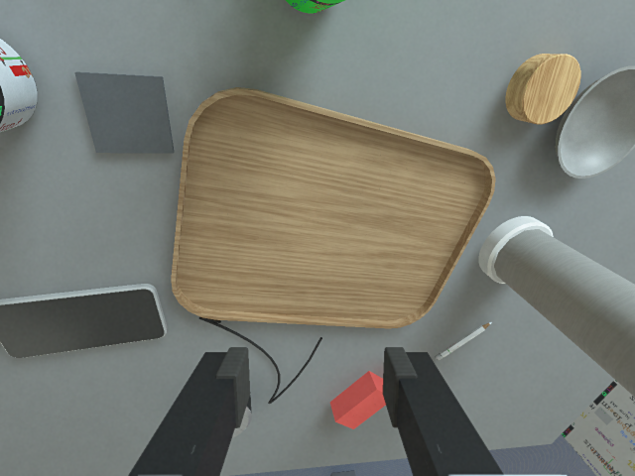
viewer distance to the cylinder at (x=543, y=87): 29.3 centimeters.
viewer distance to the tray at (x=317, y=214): 32.9 centimeters.
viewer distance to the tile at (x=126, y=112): 24.8 centimeters.
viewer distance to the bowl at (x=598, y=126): 35.1 centimeters.
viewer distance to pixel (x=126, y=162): 26.9 centimeters.
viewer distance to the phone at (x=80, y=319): 32.3 centimeters.
